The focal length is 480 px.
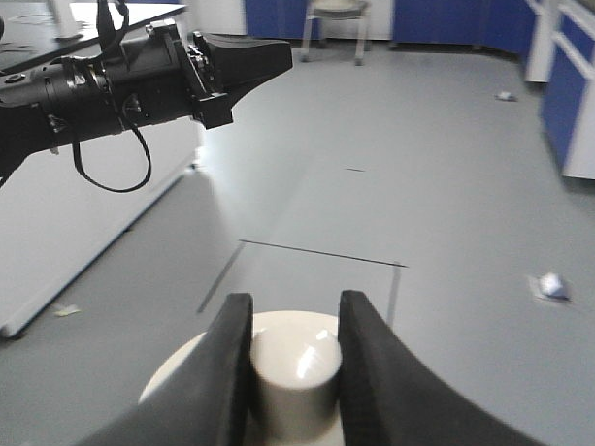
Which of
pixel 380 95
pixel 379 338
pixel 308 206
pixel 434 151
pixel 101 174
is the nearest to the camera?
pixel 379 338

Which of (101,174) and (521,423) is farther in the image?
(101,174)

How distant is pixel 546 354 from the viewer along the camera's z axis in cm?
140.3

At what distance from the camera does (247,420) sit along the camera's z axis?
109 mm

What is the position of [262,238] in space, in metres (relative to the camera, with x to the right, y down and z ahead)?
(-0.138, 0.065, 1.927)

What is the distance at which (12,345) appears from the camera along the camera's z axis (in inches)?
56.69

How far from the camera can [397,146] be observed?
2767 mm

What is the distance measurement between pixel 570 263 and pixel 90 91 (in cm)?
188.5

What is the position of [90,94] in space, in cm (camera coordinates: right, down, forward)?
(-13.6, -8.5, 31.6)

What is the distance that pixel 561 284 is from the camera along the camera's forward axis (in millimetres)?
1684

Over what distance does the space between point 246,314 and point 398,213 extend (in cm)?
204.7

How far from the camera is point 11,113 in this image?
299 mm

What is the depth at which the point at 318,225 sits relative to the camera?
2.020 meters

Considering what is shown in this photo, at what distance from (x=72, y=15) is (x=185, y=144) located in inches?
32.79

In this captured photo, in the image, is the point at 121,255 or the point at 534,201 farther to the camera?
the point at 534,201

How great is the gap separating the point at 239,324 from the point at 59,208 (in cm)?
165.1

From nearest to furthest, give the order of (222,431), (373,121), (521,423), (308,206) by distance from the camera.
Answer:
(222,431) → (521,423) → (308,206) → (373,121)

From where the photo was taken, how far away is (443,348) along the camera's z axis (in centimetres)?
142.3

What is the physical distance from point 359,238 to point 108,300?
951mm

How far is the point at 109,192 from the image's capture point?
1801 mm

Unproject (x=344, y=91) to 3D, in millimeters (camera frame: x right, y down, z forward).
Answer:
(365, -1024, 3733)

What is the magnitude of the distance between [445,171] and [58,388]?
77.20 inches

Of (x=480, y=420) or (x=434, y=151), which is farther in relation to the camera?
(x=434, y=151)
